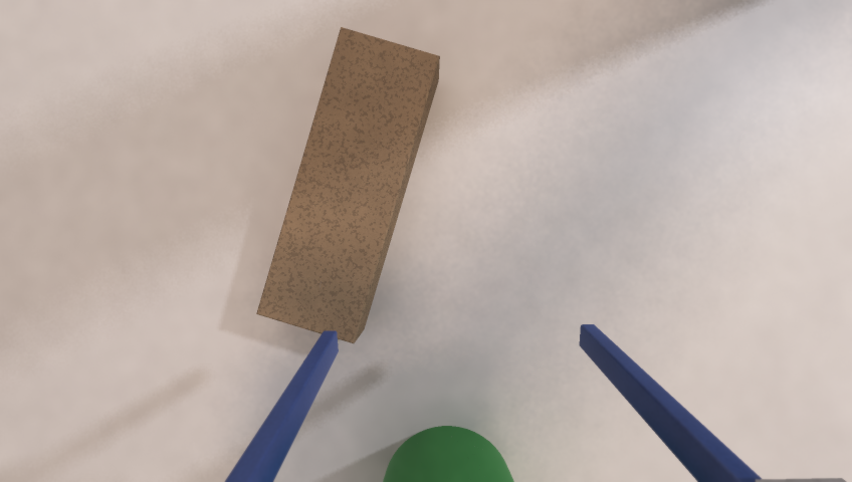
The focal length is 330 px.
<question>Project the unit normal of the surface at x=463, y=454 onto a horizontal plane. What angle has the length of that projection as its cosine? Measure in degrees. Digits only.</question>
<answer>2</answer>
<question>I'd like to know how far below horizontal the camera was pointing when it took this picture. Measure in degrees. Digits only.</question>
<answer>89</answer>
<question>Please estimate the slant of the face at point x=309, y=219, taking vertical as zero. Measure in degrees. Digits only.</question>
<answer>90</answer>
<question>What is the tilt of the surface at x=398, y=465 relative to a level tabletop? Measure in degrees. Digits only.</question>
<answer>86</answer>
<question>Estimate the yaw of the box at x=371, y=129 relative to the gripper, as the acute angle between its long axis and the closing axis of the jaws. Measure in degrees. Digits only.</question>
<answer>72</answer>
